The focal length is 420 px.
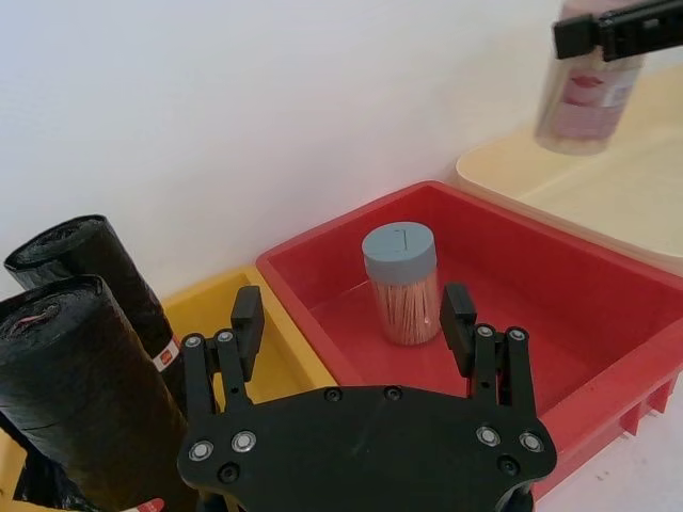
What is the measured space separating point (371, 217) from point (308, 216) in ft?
0.178

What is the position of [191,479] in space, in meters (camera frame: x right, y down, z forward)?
(-0.034, 0.052, 0.094)

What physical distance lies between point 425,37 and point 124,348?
0.323 m

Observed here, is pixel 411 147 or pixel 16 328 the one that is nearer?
pixel 16 328

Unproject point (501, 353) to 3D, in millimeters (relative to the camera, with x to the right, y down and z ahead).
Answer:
(54, 36, 144)

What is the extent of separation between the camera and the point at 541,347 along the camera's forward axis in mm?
280

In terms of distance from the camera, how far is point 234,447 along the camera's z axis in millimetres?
101

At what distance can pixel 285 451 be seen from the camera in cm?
9.9

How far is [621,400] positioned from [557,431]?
0.103 feet

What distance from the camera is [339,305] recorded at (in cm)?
36.1

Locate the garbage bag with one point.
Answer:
(97, 268)

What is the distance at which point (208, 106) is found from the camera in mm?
296

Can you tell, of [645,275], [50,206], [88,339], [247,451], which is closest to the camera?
[247,451]

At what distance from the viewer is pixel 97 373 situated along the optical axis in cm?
14.3

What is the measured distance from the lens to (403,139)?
0.377m

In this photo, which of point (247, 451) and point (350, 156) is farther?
point (350, 156)

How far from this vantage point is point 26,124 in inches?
9.77

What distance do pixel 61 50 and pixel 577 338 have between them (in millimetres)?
363
